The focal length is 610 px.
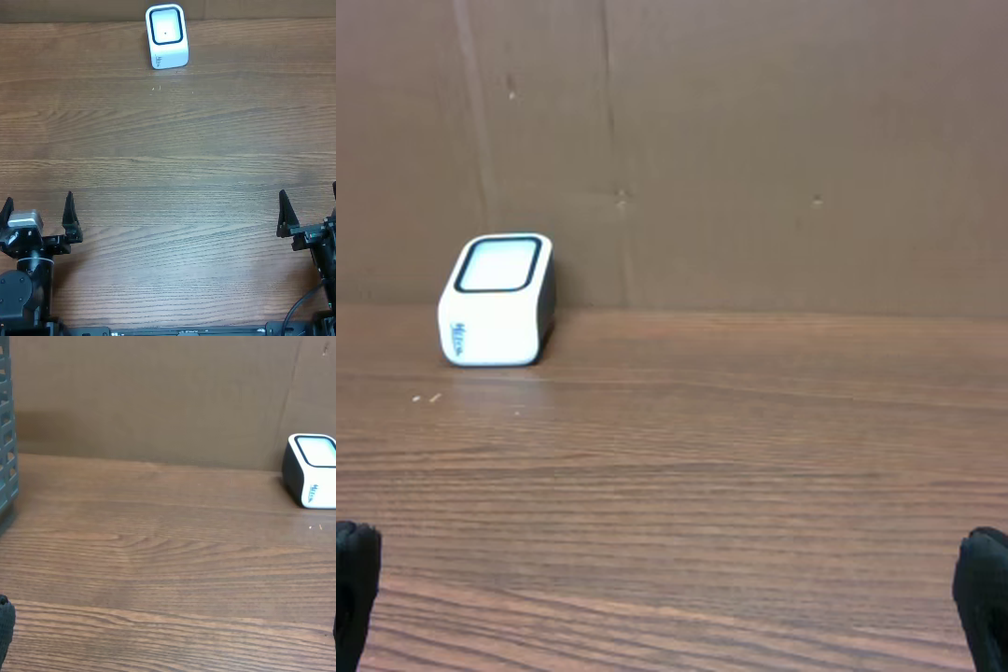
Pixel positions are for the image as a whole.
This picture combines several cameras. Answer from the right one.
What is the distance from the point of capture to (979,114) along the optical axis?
0.519 m

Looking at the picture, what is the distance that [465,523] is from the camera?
0.368m

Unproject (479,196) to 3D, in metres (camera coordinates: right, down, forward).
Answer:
(-0.204, -0.147, 0.636)

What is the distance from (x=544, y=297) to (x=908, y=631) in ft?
1.295

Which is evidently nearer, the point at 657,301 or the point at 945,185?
the point at 945,185

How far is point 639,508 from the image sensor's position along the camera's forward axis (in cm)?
37.4

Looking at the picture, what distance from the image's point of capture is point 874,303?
60.8 cm

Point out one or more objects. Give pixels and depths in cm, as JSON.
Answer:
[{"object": "scanner", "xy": [499, 299], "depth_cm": 52.8}, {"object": "brown cardboard wall", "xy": [824, 150], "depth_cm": 55.4}]

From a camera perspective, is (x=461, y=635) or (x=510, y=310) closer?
(x=461, y=635)

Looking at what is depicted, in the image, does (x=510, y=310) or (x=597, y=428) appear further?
(x=510, y=310)

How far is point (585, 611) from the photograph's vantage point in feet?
1.007

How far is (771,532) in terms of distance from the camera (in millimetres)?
350

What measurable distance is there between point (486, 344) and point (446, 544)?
0.216 metres

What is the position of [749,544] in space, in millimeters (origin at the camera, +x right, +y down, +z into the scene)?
(44, 118, 343)

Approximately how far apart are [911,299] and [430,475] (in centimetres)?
46.4

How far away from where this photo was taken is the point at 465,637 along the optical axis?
0.968ft

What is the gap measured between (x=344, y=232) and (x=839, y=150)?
54.6 cm

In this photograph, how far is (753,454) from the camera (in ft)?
1.371
